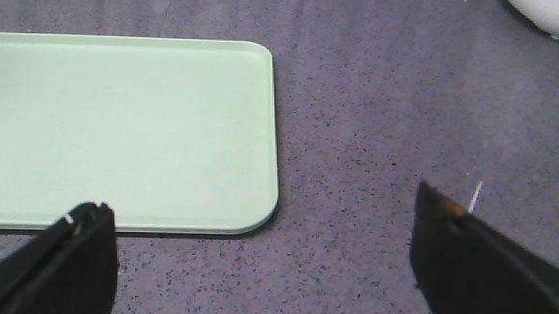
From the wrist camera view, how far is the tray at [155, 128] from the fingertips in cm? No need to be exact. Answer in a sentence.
It measures 31 cm.
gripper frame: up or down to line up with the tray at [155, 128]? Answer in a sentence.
Go down.
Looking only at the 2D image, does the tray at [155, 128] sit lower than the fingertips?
No.
